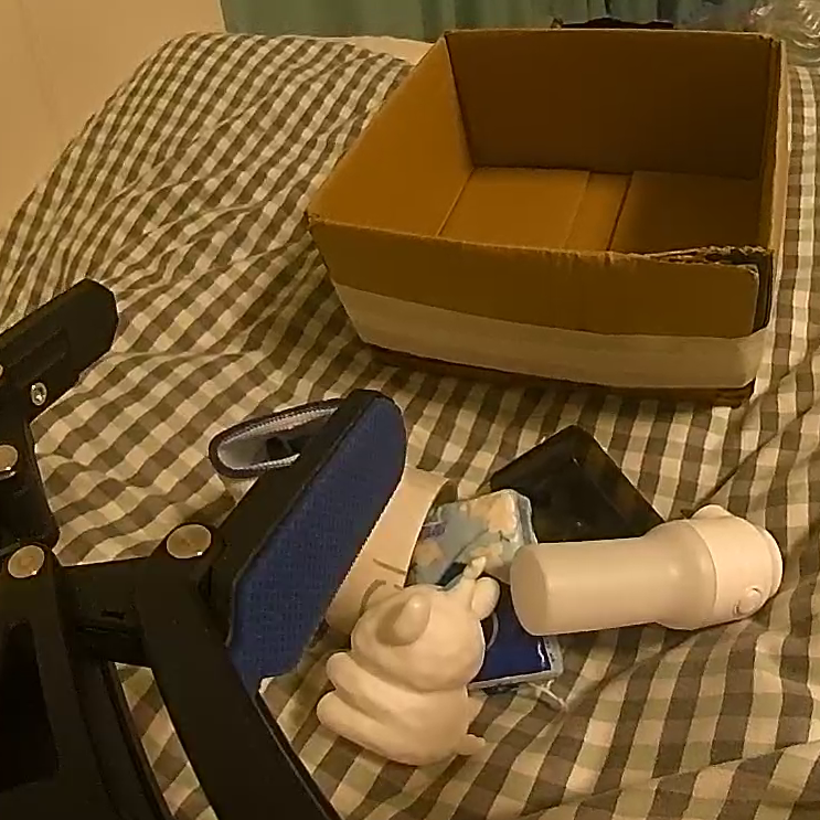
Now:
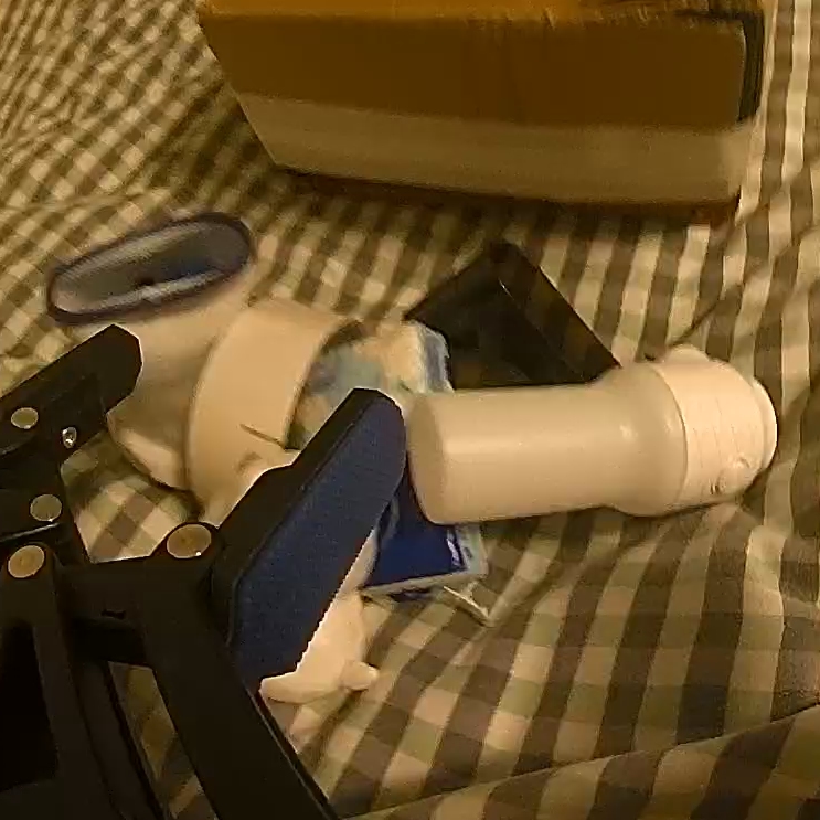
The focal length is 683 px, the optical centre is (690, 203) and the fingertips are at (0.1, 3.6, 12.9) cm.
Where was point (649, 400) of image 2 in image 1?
[687, 546]
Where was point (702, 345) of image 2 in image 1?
[725, 503]
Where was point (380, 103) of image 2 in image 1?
[465, 307]
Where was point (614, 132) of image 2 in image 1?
[654, 339]
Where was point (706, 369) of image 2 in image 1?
[729, 522]
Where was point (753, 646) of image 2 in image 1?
[761, 714]
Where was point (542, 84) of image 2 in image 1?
[601, 303]
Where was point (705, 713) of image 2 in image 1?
[727, 757]
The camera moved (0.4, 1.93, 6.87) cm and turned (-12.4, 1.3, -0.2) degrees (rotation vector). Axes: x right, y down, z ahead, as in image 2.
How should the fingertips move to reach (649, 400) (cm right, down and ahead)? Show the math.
Match in image 1: (687, 546)
Lens distortion: too large to triangulate
Depth by eye ≈ 17.4 cm
Right of the camera ≈ -1.1 cm
Down from the camera ≈ 5.2 cm
Offset = (right, down, depth) − fingertips = (-1.1, 5.2, 17.4) − (0.1, 3.6, 12.9) = (-1.2, 1.6, 4.5) cm
Would closing now pinch that exact spot? no
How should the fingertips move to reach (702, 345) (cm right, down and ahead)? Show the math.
Match in image 1: (725, 503)
Lens distortion: too large to triangulate
Depth by eye ≈ 23.5 cm
Right of the camera = (x − centre x) × depth ÷ focal length = (702 − 690) × 23.5 ÷ 683 = 0.4 cm
Down from the camera = (y − centre y) × depth ÷ focal length = (345 − 203) × 23.5 ÷ 683 = 4.9 cm
Offset = (right, down, depth) − fingertips = (0.4, 4.9, 23.5) − (0.1, 3.6, 12.9) = (0.3, 1.3, 10.6) cm
Would closing now pinch that exact spot? no
